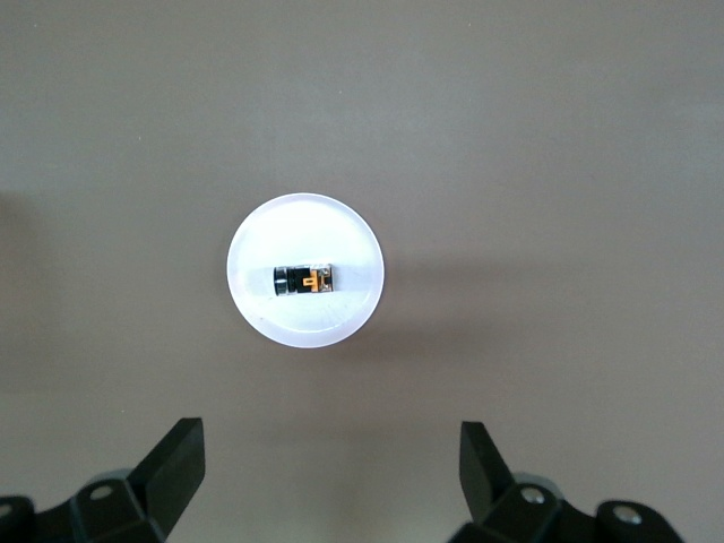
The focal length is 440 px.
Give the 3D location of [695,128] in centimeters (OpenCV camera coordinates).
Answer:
(37.6, -16.5, 49.3)

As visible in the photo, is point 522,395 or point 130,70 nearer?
point 130,70

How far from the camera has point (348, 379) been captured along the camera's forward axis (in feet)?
1.830

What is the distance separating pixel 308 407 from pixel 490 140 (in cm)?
39.7

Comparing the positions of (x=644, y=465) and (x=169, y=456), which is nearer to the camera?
(x=169, y=456)

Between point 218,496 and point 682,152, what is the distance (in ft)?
2.375

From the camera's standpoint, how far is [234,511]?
1.958ft

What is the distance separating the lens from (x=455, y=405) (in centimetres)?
56.0

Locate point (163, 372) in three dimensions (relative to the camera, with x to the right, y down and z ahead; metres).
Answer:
(-0.260, 0.128, 0.562)

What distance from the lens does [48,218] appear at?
53.0cm

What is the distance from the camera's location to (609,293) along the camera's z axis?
1.738 feet

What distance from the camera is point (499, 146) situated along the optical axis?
0.502 meters

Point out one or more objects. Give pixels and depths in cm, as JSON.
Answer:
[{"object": "white plate", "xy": [259, 311], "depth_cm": 53.9}, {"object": "orange switch", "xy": [302, 278], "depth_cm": 49.9}]

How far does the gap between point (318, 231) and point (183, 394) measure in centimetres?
27.9

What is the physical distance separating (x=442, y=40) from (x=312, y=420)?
484 mm

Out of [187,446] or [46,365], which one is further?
[46,365]

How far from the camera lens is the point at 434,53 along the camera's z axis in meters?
0.486

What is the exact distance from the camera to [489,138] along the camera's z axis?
0.501m
